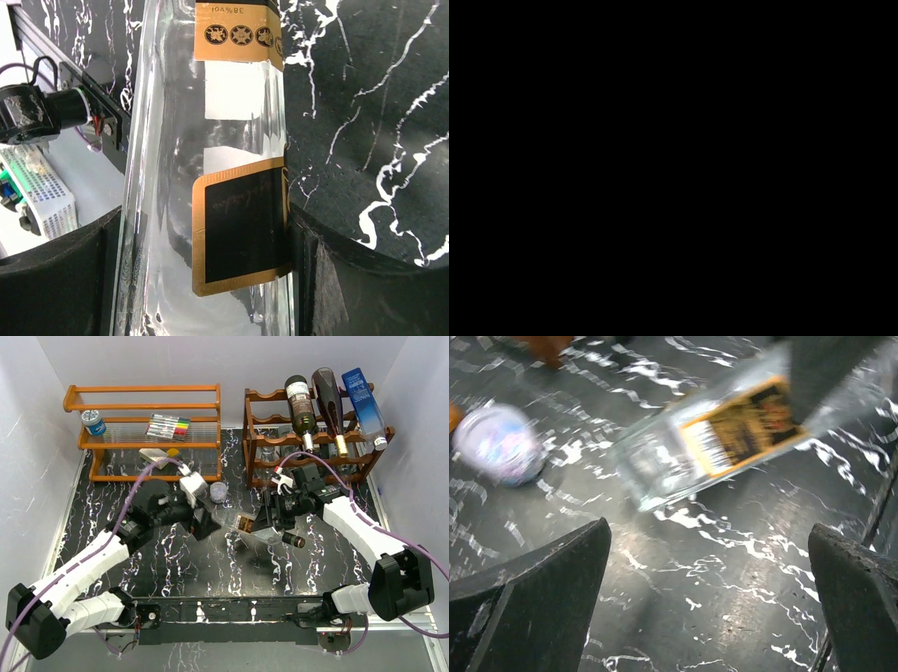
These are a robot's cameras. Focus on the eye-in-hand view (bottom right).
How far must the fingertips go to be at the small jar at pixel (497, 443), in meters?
about 0.24 m
